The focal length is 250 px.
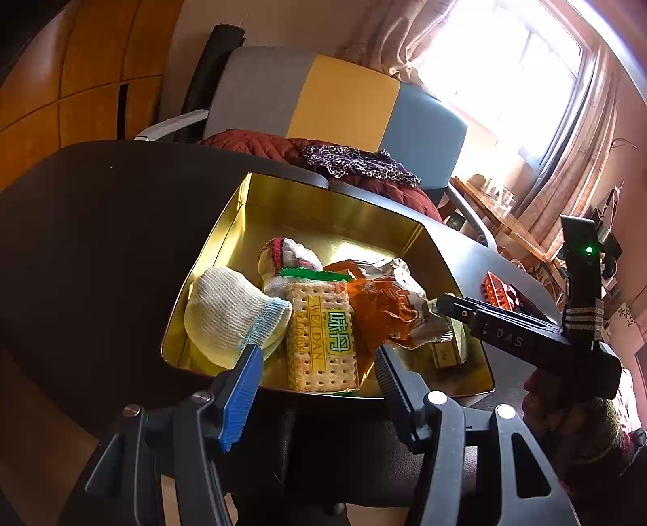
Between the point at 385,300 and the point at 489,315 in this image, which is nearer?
the point at 489,315

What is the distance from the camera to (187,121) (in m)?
0.707

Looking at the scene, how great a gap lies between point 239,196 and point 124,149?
1.465ft

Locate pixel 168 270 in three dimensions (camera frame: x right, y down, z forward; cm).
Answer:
(-16.1, -1.4, 23.3)

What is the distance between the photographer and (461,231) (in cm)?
129.5

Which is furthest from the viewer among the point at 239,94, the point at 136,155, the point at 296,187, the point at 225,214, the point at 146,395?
the point at 239,94

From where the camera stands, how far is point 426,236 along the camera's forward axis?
1.137ft

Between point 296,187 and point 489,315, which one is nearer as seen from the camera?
point 489,315

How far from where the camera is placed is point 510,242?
139.7cm

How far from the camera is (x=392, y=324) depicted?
180 millimetres

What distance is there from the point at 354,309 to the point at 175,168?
431 mm

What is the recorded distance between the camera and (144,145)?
0.436 meters

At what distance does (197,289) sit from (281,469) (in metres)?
0.147

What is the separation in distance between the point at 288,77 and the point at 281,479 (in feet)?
3.839

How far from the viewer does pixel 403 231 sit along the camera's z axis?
0.372 meters

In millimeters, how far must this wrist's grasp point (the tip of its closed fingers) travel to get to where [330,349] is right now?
50

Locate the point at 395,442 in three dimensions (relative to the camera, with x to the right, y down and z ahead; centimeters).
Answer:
(6.9, 14.3, 18.3)

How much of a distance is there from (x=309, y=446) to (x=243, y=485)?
0.202 feet

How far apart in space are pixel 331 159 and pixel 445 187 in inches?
24.02

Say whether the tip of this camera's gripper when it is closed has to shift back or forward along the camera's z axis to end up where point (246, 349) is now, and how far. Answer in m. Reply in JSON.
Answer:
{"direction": "back", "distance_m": 0.022}

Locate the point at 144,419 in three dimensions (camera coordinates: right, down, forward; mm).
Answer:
(-59, 47, 60)

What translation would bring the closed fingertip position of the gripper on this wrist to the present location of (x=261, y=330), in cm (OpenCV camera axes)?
(-3.8, -0.3, 3.3)

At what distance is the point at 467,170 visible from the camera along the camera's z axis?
1.211 metres

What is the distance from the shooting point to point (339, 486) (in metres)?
0.146

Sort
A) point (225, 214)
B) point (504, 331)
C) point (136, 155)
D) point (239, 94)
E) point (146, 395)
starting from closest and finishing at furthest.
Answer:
1. point (504, 331)
2. point (146, 395)
3. point (225, 214)
4. point (136, 155)
5. point (239, 94)

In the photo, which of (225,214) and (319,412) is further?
(225,214)

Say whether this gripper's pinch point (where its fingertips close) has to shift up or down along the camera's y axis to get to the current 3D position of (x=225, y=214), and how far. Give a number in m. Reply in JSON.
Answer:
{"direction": "up", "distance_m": 0.105}
